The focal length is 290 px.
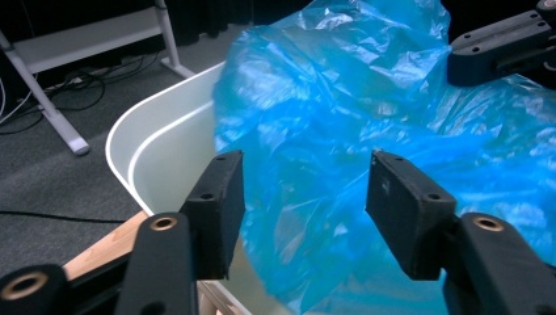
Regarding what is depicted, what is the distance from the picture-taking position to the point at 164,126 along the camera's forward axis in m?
0.17

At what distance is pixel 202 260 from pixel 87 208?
1312 mm

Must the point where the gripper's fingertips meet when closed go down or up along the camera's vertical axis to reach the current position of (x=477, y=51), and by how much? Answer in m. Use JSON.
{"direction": "up", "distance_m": 0.059}

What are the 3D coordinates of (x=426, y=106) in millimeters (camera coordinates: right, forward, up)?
(84, 160, 29)

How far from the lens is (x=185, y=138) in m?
0.18

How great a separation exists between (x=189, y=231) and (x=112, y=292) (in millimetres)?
21

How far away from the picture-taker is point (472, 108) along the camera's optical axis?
0.509 ft

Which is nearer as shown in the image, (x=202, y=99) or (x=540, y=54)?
(x=540, y=54)

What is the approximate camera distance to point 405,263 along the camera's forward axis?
76 mm

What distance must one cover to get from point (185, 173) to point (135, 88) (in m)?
1.76

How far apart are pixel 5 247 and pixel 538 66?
4.787ft

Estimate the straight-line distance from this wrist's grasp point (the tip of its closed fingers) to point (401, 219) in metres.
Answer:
0.04

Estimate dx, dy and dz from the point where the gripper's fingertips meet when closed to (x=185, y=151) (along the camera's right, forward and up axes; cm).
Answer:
(-6.9, 6.9, 1.2)

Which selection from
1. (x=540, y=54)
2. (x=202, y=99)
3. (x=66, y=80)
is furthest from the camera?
(x=66, y=80)

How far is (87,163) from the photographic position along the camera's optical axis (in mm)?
1291

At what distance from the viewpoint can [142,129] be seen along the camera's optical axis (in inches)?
5.98

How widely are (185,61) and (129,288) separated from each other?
209.7 centimetres

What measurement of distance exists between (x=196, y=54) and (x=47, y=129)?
1.01 m

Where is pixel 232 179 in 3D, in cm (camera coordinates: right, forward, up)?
(-1.4, 8.8, -0.6)

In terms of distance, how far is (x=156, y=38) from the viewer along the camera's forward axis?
192.7cm

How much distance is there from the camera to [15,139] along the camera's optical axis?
53.89 inches

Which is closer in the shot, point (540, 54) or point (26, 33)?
point (540, 54)

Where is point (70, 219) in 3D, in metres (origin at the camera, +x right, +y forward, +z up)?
(-0.813, 1.100, -0.239)

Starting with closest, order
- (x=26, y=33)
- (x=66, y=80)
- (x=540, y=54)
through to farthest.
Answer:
(x=540, y=54) < (x=26, y=33) < (x=66, y=80)

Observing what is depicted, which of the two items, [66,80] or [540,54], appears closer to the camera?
[540,54]

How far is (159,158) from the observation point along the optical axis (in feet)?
0.55

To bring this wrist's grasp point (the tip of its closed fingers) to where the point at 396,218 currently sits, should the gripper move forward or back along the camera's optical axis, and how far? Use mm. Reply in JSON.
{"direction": "back", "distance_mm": 34}
